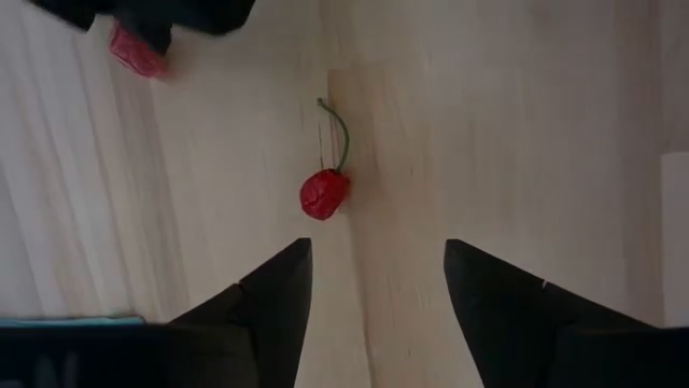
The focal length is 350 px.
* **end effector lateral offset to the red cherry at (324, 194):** 2.1 centimeters to the left
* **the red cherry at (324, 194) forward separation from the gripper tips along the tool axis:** 6.4 centimeters
